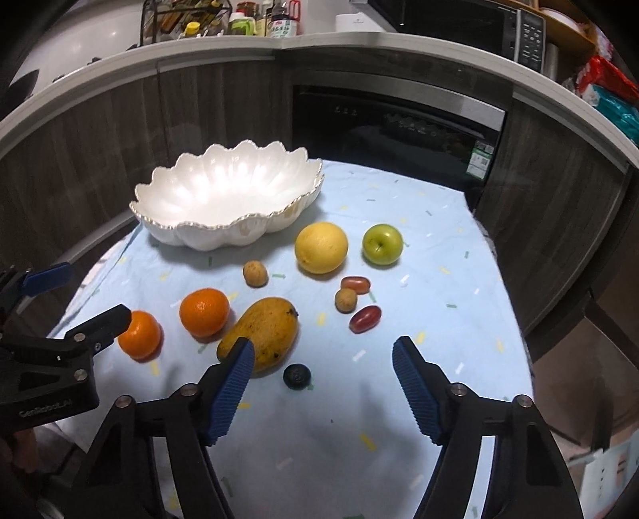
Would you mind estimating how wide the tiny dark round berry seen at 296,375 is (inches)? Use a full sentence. To grasp the tiny dark round berry seen at 296,375, the gripper must open about 0.9 inches.
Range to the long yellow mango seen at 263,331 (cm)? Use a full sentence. The z-distance from the camera to the long yellow mango seen at 263,331 is 17.8 centimetres.
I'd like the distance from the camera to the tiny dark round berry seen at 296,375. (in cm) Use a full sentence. From where the picture was taken, the tiny dark round berry seen at 296,375 is about 17.6 centimetres away.
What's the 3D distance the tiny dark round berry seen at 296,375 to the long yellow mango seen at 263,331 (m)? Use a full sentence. The tiny dark round berry seen at 296,375 and the long yellow mango seen at 263,331 are 0.042 metres apart.
